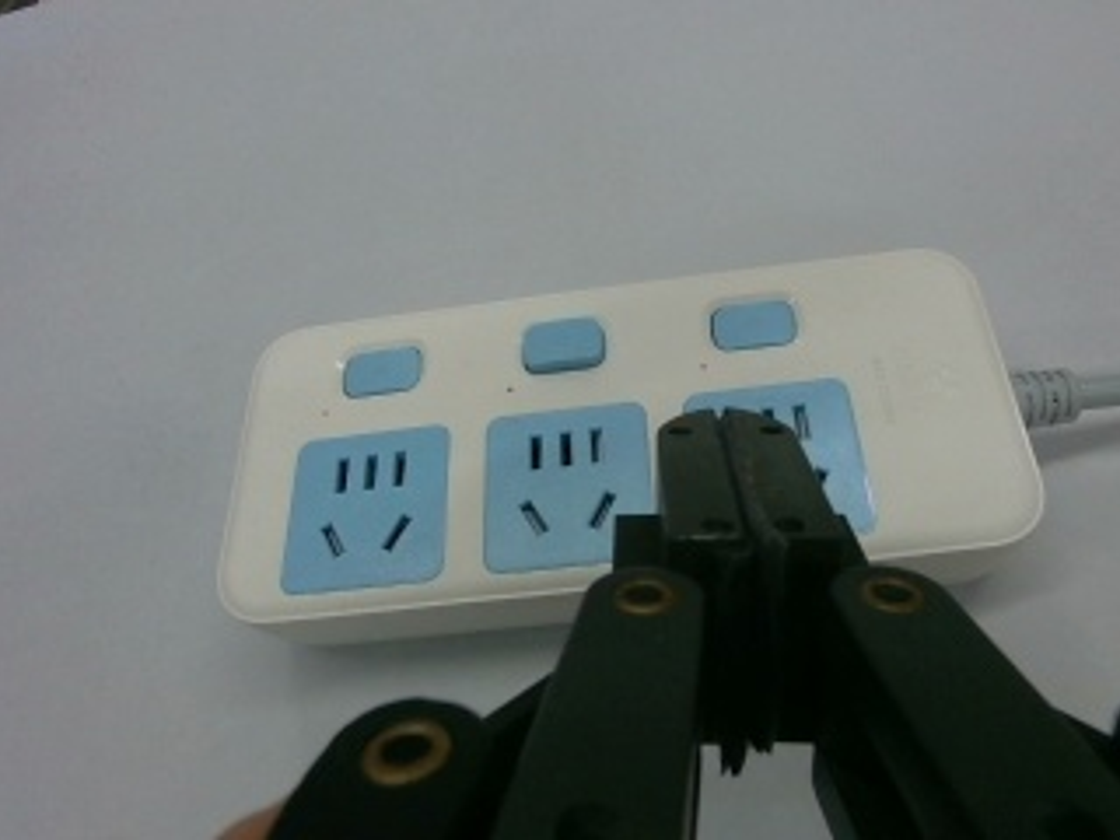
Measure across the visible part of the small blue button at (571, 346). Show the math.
Real span ≈ 1.8 cm
Endpoints: (523, 346), (603, 346)
Span in the image = 603 - 523 = 80 px
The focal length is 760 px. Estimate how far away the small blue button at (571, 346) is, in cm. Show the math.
Distance = focal length · real span / span in the image = 760 · 1.8 / 80 = 17.1 cm
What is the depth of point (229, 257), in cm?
23.1
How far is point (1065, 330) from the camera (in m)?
0.19
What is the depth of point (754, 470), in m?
0.10
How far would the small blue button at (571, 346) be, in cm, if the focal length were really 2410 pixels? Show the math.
Distance = focal length · real span / span in the image = 2410 · 1.8 / 80 = 54.2 cm
